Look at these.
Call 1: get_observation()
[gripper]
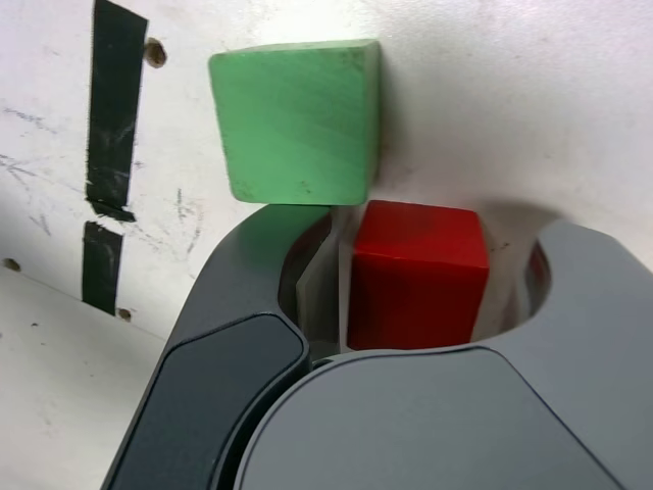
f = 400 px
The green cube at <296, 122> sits 9.7 cm from the camera.
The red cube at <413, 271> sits 10.9 cm from the camera.
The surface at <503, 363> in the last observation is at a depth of 6.1 cm.
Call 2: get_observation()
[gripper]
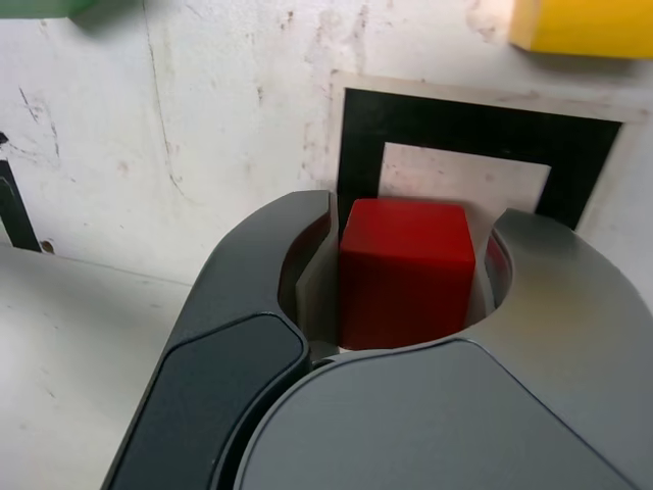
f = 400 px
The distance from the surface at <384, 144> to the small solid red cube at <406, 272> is 6.2 cm.
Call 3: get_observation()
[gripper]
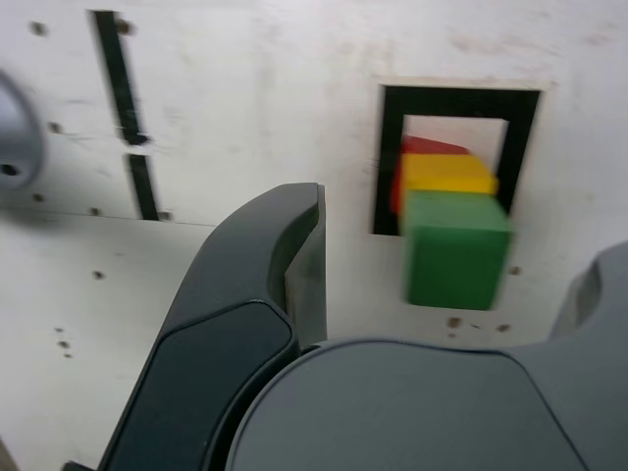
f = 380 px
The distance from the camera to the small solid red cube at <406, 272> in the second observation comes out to 11.2 cm.
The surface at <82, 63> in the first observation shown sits 14.4 cm from the camera.
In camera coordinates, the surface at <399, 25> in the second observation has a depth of 13.2 cm.
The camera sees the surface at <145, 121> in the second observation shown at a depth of 17.2 cm.
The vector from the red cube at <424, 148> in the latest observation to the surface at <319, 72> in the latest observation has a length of 8.2 cm.
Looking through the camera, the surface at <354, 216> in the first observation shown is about 14.6 cm away.
